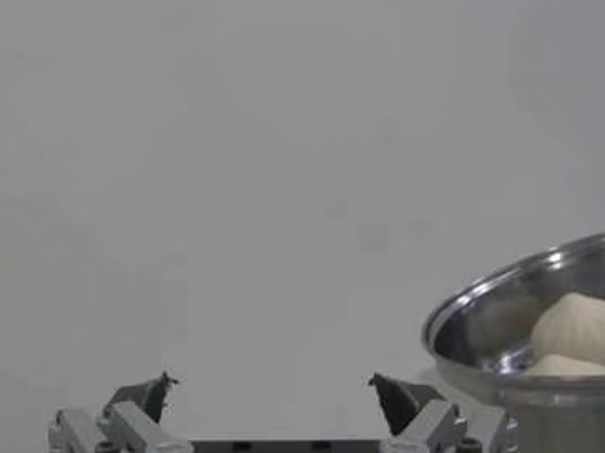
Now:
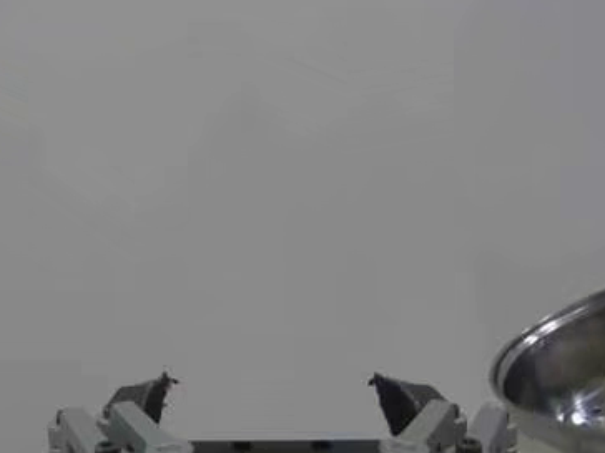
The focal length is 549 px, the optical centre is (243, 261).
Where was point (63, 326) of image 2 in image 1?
[12, 281]
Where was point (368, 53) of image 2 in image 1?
[325, 14]
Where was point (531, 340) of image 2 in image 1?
[463, 301]
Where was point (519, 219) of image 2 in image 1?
[465, 187]
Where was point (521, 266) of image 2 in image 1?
[464, 232]
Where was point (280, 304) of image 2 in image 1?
[230, 263]
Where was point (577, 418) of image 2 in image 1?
[502, 372]
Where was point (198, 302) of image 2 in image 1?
[149, 260]
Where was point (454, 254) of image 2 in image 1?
[402, 219]
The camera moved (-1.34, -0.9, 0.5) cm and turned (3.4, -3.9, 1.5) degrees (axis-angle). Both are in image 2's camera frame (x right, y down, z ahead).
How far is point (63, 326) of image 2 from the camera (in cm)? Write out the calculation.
In image 1: (12, 281)
Lens distortion: small
Corrected for the turn = (12, 281) rotated by (-3.4, 3.9, -1.5) degrees = (55, 318)
Shift in x = 55 - 63 = -8 px, too small to triangulate
Depth by eye ≈ 69.1 cm
